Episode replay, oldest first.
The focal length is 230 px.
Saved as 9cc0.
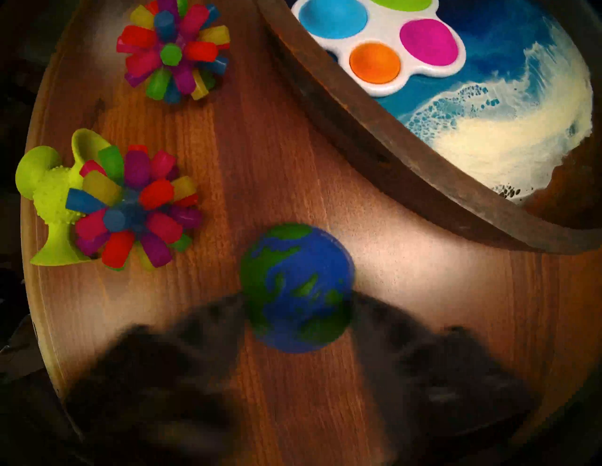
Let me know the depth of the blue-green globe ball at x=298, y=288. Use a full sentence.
The range from the camera to the blue-green globe ball at x=298, y=288 is 9.6 cm.
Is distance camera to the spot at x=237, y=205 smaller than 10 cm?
No
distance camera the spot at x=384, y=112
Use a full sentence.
The camera is separated from the spot at x=384, y=112 by 10.2 cm.
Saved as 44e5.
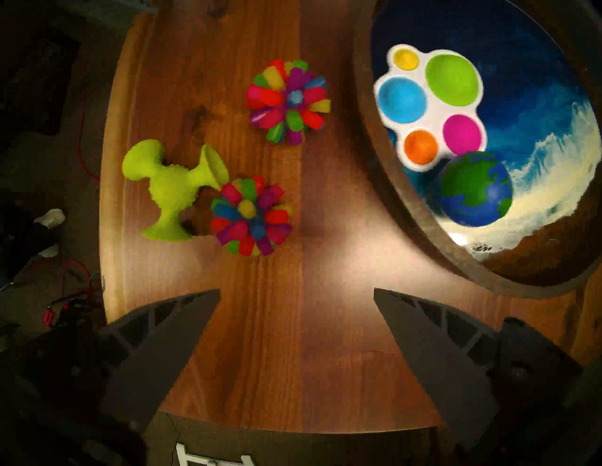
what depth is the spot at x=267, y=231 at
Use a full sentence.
Measured from the camera, the spot at x=267, y=231 is 19.3 cm away.
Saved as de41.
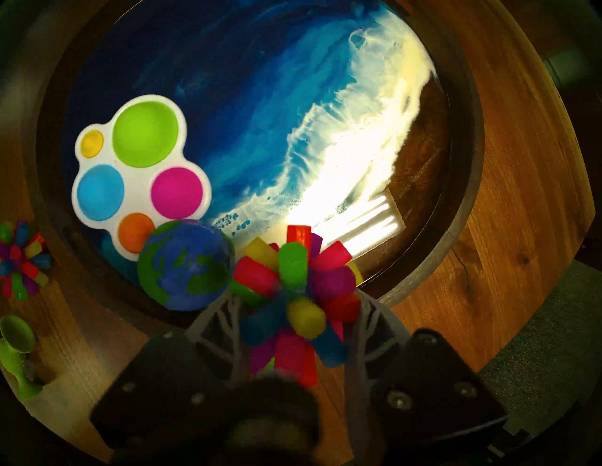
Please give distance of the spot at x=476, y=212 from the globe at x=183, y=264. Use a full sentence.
The globe at x=183, y=264 lies at a distance from the spot at x=476, y=212 of about 30.5 cm.
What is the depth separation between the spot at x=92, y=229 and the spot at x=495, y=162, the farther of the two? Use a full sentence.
From the camera, the spot at x=495, y=162 is more distant than the spot at x=92, y=229 by 7.9 cm.
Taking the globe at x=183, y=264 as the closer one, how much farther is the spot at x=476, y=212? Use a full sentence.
From the camera, the spot at x=476, y=212 is more distant than the globe at x=183, y=264 by 11.5 cm.
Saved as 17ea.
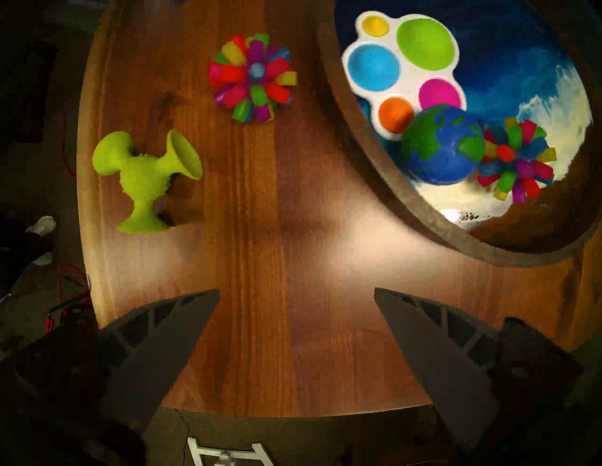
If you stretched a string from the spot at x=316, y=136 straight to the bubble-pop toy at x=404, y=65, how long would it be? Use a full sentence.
The 3D distance between the spot at x=316, y=136 and the bubble-pop toy at x=404, y=65 comes to 10.7 cm.
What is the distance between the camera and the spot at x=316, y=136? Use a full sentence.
From the lens, the spot at x=316, y=136 is about 22.2 cm away.
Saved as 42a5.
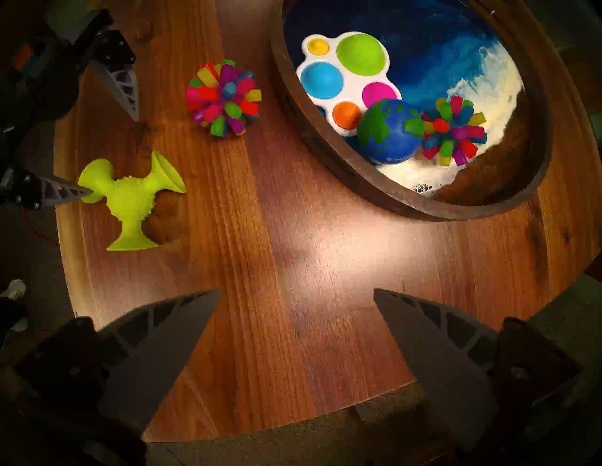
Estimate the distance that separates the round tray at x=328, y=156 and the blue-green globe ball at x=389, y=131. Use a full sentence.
The straight-line distance between the round tray at x=328, y=156 and the blue-green globe ball at x=389, y=131 is 6.5 cm.
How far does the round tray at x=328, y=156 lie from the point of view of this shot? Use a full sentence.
The camera sees the round tray at x=328, y=156 at a depth of 23.5 cm.
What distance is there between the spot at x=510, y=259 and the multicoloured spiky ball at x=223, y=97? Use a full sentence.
Taking depth into account, the spot at x=510, y=259 and the multicoloured spiky ball at x=223, y=97 are 41.5 cm apart.
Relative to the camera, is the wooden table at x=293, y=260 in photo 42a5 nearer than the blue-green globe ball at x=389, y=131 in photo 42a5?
No
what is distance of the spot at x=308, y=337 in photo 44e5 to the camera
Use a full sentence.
From where the picture was taken, the spot at x=308, y=337 in photo 44e5 is about 24.7 cm away.
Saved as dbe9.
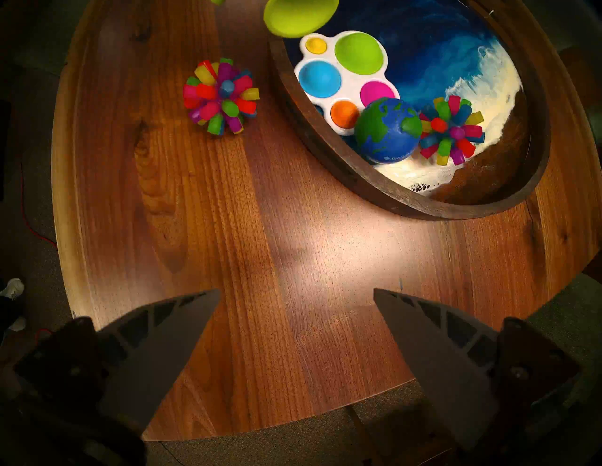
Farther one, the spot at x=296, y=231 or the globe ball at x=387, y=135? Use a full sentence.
Seen from the camera, of the spot at x=296, y=231 and the globe ball at x=387, y=135 the further one is the spot at x=296, y=231.
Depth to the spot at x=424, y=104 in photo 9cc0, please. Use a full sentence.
Relative to the camera, the spot at x=424, y=104 in photo 9cc0 sits at a depth of 13.5 cm.
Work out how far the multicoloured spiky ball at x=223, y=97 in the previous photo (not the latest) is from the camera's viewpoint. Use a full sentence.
The multicoloured spiky ball at x=223, y=97 in the previous photo (not the latest) appears at a camera distance of 19.8 cm.
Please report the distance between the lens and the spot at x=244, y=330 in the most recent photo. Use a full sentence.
The estimated depth of the spot at x=244, y=330 in the most recent photo from the camera is 25.1 cm.
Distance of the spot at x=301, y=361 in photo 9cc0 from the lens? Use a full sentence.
The spot at x=301, y=361 in photo 9cc0 has a depth from the camera of 15.1 cm.
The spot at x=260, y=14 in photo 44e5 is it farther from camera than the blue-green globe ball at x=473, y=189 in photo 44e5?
Yes
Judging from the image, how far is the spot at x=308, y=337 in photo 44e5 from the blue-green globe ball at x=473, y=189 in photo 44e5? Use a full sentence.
Taking depth into account, the spot at x=308, y=337 in photo 44e5 and the blue-green globe ball at x=473, y=189 in photo 44e5 are 21.2 cm apart.
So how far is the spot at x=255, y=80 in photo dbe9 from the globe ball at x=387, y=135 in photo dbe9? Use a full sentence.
Taking depth into account, the spot at x=255, y=80 in photo dbe9 and the globe ball at x=387, y=135 in photo dbe9 are 17.1 cm apart.
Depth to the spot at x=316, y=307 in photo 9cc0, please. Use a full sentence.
Seen from the camera, the spot at x=316, y=307 in photo 9cc0 lies at a depth of 9.8 cm.
